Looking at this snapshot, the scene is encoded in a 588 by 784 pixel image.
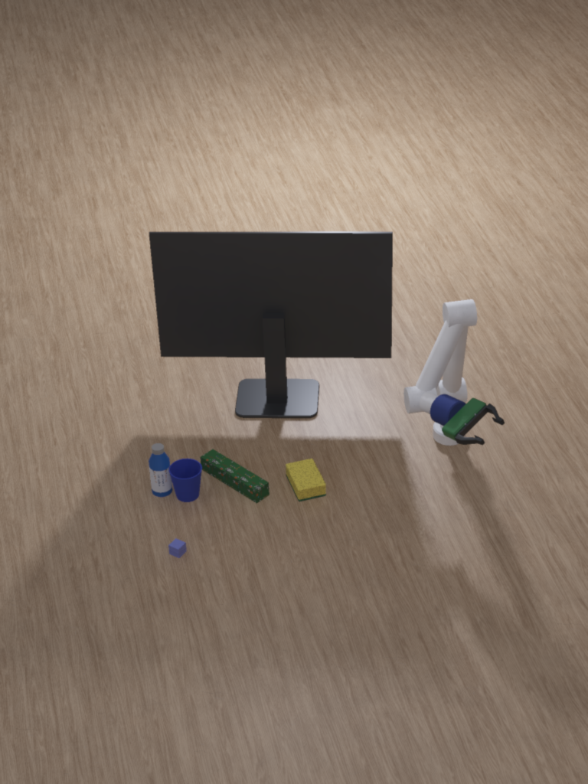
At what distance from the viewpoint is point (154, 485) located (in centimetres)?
376.7

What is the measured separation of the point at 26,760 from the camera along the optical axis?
3.12 m

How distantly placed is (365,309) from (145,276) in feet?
3.18

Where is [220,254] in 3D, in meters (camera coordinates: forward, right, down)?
(3.836, -0.186, -0.345)

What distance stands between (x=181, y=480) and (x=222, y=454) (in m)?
0.23

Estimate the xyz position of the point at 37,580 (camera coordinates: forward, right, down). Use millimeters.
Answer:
(3549, -597, 439)

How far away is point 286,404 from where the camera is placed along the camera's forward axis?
4061 mm

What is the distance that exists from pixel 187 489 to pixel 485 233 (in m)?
1.54

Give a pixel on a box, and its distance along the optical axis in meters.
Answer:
(235, 475), 3.774 meters

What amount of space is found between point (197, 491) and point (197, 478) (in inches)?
1.88

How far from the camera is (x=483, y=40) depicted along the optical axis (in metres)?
5.98

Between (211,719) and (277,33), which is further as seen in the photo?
(277,33)

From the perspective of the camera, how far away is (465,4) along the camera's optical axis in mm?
6289

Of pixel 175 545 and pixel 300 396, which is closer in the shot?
pixel 175 545

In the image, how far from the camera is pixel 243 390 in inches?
162.23

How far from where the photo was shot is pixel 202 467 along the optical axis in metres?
3.86

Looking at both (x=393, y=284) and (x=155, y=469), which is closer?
(x=155, y=469)

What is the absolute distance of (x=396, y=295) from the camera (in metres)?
4.50

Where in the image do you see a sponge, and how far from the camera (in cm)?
(305,480), 375.7 cm
